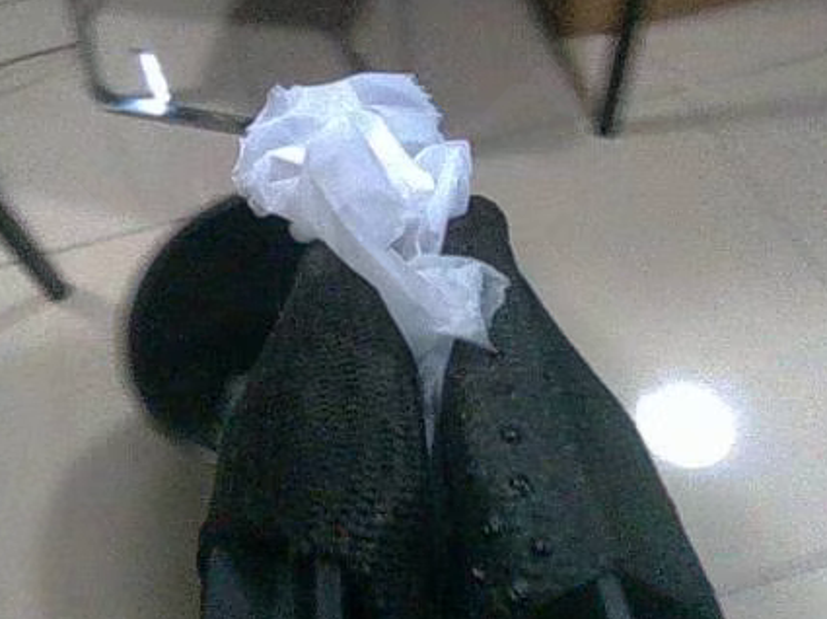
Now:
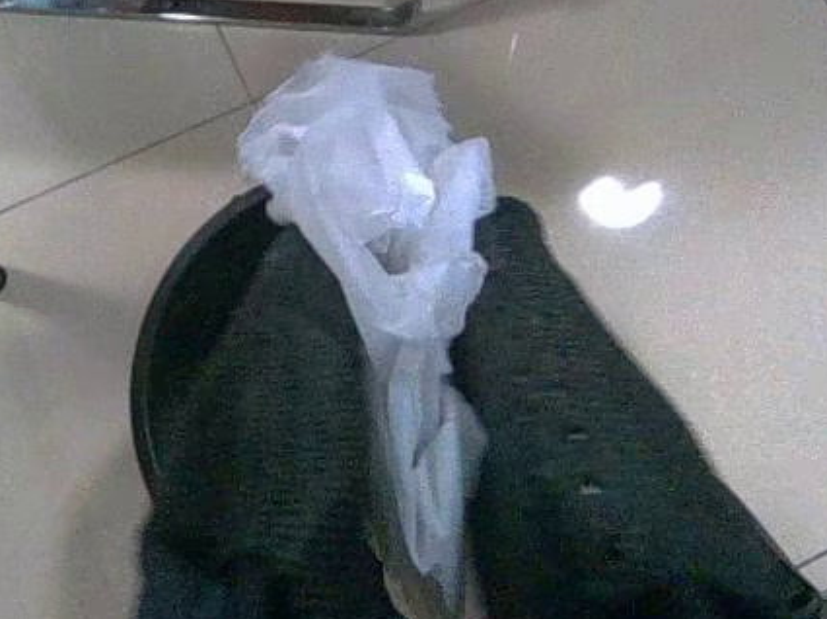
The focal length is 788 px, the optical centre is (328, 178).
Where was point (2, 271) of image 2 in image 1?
[67, 287]
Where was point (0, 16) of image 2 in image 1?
[113, 117]
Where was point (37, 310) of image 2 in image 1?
[85, 318]
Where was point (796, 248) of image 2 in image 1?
[691, 355]
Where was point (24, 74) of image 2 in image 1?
[119, 157]
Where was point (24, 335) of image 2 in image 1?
[71, 333]
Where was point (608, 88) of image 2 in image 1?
[554, 217]
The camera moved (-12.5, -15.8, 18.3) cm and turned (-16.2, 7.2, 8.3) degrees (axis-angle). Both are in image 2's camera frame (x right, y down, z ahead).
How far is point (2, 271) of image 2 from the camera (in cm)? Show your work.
Same point in image 1: (67, 287)
Lens distortion: small
Without the rotation = (67, 287) rotated by (16.2, -7.2, -8.3) degrees = (-43, 109)
Shift in y = 109 - 271 = -162 px
Pixels from centre = 109 - 178 = -69 px
Depth = (focal length * move down - pixels from centre * move ahead) / shift = (788 * (-15.8) - (-69) * 18.3) / (-162) = (-12450.4 - (-1262.7)) / (-162) = -11187.7 / (-162) = 69.1 cm
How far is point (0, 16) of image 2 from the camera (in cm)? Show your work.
Same point in image 1: (113, 117)
Lens distortion: small
Without the rotation = (113, 117) rotated by (16.2, -7.2, -8.3) degrees = (-40, -82)
Shift in y = -82 - 16 = -98 px
Pixels from centre = -82 - 178 = -260 px
Depth = (focal length * move down - pixels from centre * move ahead) / shift = (788 * (-15.8) - (-260) * 18.3) / (-98) = (-12450.4 - (-4758)) / (-98) = -7692.4 / (-98) = 78.5 cm
